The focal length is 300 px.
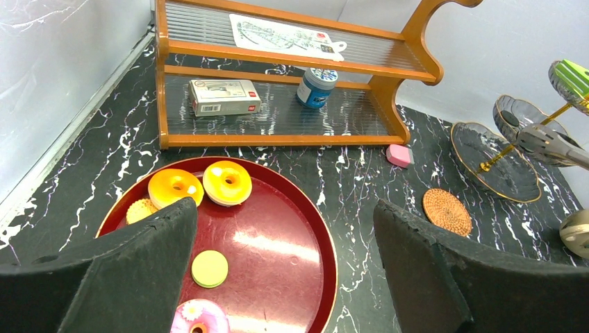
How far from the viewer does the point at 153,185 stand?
379 mm

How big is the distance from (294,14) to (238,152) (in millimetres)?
259

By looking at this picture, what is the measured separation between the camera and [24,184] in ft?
1.228

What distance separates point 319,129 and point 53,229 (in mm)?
452

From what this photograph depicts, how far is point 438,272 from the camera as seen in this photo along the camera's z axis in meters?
0.087

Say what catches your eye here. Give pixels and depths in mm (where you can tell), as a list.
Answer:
- red tray [278, 257]: 417 mm
- pink donut [198, 322]

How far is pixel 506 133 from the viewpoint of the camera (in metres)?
0.586

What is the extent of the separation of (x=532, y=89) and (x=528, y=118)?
0.378ft

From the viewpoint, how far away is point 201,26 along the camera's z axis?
0.422m

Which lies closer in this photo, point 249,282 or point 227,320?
point 227,320

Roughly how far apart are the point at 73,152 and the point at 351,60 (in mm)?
440

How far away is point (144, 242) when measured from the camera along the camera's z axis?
9.2 centimetres

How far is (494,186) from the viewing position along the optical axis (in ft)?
2.256

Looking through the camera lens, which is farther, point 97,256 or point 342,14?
point 342,14

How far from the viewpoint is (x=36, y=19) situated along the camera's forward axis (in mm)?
360

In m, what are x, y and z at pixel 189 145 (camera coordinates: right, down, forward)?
(-0.154, -0.037, 0.464)

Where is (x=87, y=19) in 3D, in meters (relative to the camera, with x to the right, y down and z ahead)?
(-0.309, -0.231, 0.455)
